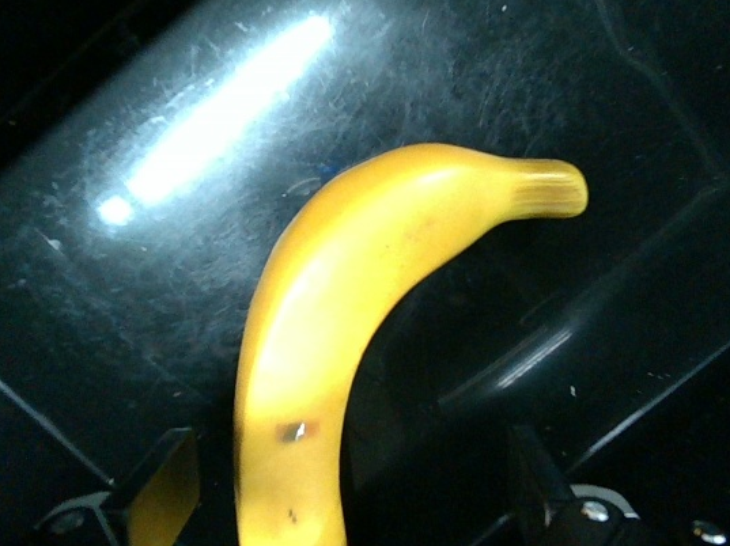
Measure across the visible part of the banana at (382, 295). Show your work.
Physical size ~ 12.6 cm
Endpoints: (237, 512), (480, 152)
Size in pixels = sqrt((480 - 237)**2 + (512 - 152)**2) = 434 px
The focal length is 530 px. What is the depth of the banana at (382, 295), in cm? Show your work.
Distance from the camera = focal length * physical size / size in pixels = 530 * 12.6 / 434 = 15.4 cm
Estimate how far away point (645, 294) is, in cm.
18.8
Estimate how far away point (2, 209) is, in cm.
16.5
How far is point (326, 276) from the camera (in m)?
0.141
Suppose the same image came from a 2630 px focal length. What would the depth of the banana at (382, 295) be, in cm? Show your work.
Distance from the camera = focal length * physical size / size in pixels = 2630 * 12.6 / 434 = 76.4 cm
